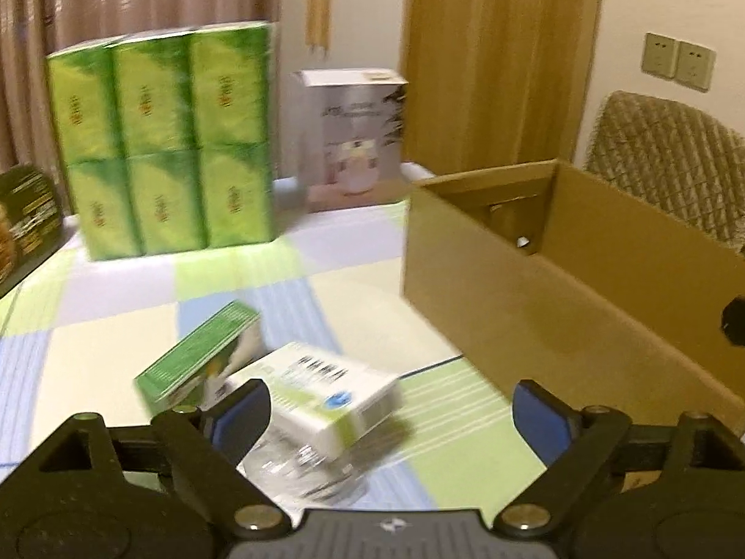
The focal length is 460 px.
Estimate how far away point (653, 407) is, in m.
0.233
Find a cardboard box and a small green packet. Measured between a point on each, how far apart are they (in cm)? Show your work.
Cardboard box: pixel (348, 144), depth: about 58.1 cm
Small green packet: pixel (230, 55), depth: about 40.6 cm
Offset in the image plane: about 12.0 cm
Depth offset = 58.1 - 40.6 = 17.5 cm
Total distance = sqrt(offset in the image plane^2 + depth offset^2) = sqrt(12.0^2 + 17.5^2) = 21.2 cm
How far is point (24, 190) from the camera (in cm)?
42.3
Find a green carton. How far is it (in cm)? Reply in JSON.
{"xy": [80, 72], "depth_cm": 35.5}
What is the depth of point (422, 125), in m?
0.785
